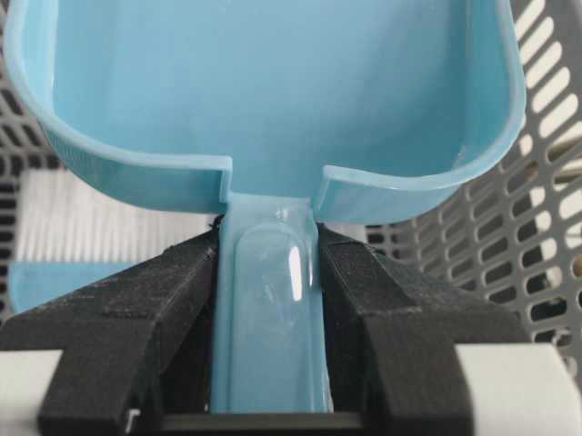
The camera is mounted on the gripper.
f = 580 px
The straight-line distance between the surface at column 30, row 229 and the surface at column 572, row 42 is 344 mm.
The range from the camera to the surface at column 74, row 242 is 381 mm.
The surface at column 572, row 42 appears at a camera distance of 299 mm.
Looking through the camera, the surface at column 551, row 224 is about 310 mm away.
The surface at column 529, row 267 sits 329 mm from the camera.
